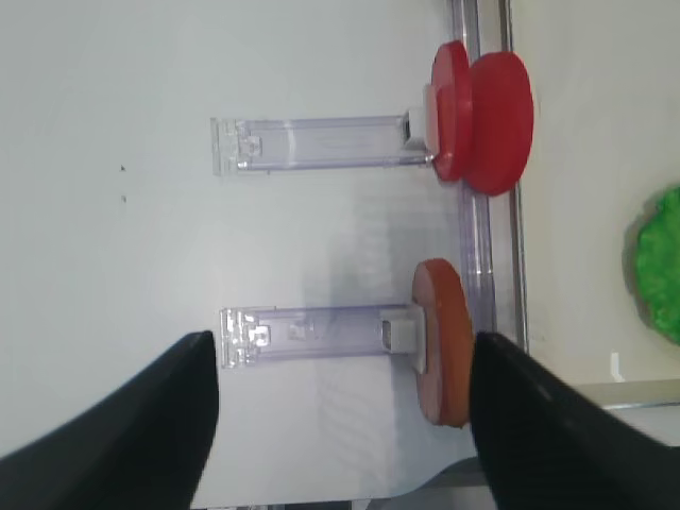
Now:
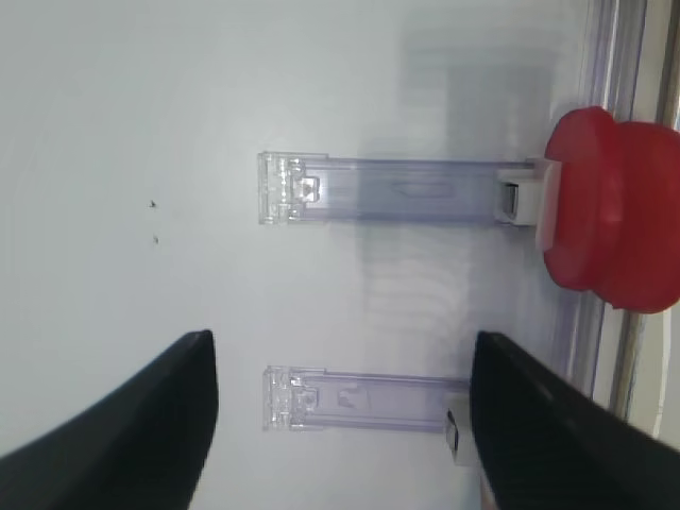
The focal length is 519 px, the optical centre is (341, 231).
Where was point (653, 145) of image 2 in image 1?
[491, 62]
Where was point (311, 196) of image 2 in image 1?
[256, 152]
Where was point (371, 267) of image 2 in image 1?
[307, 208]
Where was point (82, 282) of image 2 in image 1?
[53, 241]
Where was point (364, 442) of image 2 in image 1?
[314, 371]
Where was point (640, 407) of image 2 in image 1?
[539, 310]
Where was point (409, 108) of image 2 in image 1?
[326, 80]
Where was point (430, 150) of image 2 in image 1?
[345, 110]
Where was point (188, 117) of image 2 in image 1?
[152, 95]
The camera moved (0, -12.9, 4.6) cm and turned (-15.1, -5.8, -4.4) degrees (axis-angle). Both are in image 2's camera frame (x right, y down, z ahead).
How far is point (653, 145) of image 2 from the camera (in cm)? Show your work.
In image 1: (491, 62)
Lens distortion: small
With the camera's turn undone = (491, 62) rotated by (15.1, 5.8, 4.4) degrees = (596, -101)
Disparity in y = -101 - 145 = -246 px
Pixels from centre = -101 - 231 = -332 px
Depth = (focal length · move down - pixels from centre · move ahead) / disparity = (519 · (-12.9) - (-332) · 4.6) / (-246) = (-6695.1 - (-1527.2)) / (-246) = -5167.9 / (-246) = 21.0 cm
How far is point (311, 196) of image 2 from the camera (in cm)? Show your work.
In image 1: (256, 152)
Lens distortion: small
With the camera's turn undone = (256, 152) rotated by (15.1, 5.8, 4.4) degrees = (317, 0)
Disparity in y = 0 - 196 = -196 px
Pixels from centre = 0 - 231 = -231 px
Depth = (focal length · move down - pixels from centre · move ahead) / disparity = (519 · (-12.9) - (-231) · 4.6) / (-196) = (-6695.1 - (-1062.6)) / (-196) = -5632.5 / (-196) = 28.7 cm
